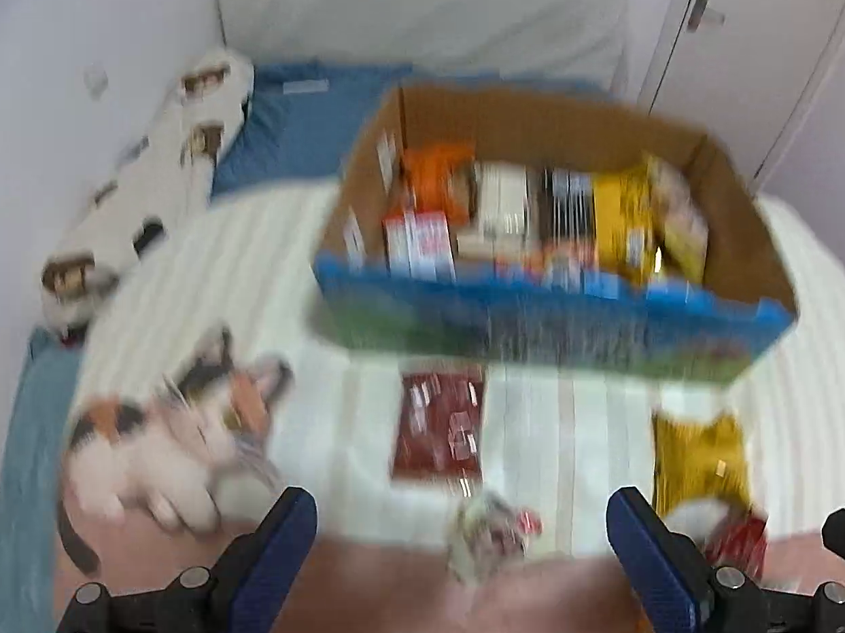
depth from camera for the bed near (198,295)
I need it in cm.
About 32.7 cm
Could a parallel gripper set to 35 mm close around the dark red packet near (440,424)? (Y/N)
N
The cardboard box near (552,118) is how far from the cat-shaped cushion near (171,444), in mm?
About 448 mm
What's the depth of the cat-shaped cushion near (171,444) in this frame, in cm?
About 27.4 cm
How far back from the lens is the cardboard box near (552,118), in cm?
About 34.4 cm
